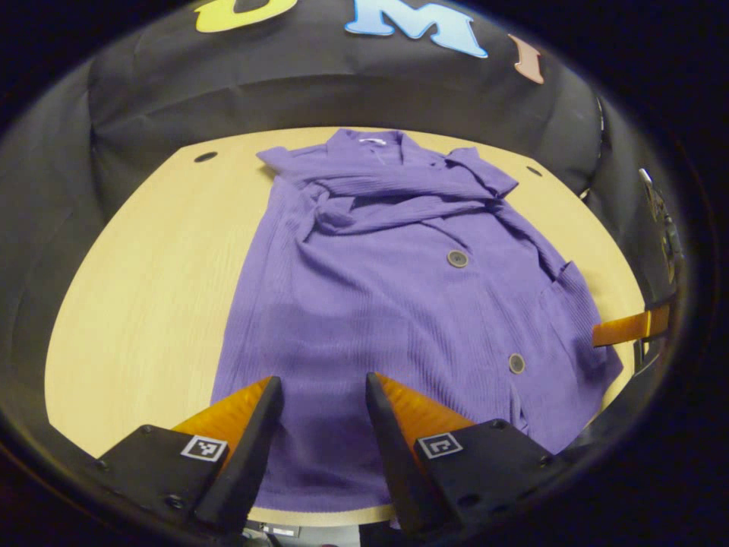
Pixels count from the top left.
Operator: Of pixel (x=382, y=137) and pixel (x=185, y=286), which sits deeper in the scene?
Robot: Pixel (x=382, y=137).
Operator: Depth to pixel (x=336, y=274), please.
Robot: 20.5 cm.
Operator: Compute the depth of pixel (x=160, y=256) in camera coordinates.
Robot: 21.5 cm.
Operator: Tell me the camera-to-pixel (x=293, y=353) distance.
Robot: 15.5 cm.
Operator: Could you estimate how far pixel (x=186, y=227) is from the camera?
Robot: 25.0 cm.
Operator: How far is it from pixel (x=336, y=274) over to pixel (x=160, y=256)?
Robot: 22.0 cm.
